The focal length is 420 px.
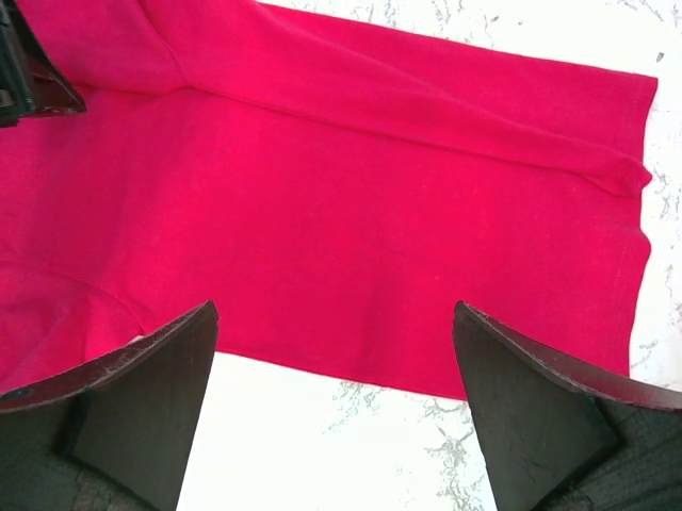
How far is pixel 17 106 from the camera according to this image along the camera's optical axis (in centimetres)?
25.5

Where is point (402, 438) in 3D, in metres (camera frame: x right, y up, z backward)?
(0.050, -0.144, -0.328)

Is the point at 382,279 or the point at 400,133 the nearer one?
the point at 382,279

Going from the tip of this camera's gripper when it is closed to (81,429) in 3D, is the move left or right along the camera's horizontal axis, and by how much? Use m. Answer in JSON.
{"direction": "left", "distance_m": 0.043}

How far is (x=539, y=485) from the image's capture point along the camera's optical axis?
8.7 cm

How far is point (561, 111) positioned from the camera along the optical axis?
389mm

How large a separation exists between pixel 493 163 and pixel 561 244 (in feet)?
0.306

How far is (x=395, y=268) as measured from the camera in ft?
1.173

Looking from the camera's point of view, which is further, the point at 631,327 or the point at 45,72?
the point at 631,327

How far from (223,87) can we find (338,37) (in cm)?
12.2

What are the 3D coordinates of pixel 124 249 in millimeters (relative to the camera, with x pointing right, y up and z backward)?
(-185, 6, -356)

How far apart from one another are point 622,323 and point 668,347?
0.142ft

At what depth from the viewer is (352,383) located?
0.336 metres

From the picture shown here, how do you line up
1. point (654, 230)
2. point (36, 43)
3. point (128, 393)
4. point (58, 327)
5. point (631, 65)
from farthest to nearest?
1. point (631, 65)
2. point (654, 230)
3. point (58, 327)
4. point (36, 43)
5. point (128, 393)

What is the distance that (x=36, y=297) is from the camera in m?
0.343

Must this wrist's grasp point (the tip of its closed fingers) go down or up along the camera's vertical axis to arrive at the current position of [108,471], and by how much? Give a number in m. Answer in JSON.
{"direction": "down", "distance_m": 0.021}

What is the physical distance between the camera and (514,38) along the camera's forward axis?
41.5cm

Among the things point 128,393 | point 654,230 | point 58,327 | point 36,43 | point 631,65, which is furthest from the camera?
point 631,65

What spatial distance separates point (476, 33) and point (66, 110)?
0.377 metres

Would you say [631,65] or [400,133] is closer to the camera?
[400,133]

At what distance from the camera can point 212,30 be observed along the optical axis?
39.3 centimetres

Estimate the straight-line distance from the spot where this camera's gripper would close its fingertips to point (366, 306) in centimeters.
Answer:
20.3

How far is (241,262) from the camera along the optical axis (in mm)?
356

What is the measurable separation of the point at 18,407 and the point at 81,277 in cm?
33.1

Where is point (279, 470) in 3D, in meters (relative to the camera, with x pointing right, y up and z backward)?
(-0.046, -0.166, -0.321)

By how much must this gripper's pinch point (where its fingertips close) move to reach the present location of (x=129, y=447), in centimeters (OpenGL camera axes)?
(-4.2, -2.0, 6.2)

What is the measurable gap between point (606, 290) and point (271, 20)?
1.278 feet
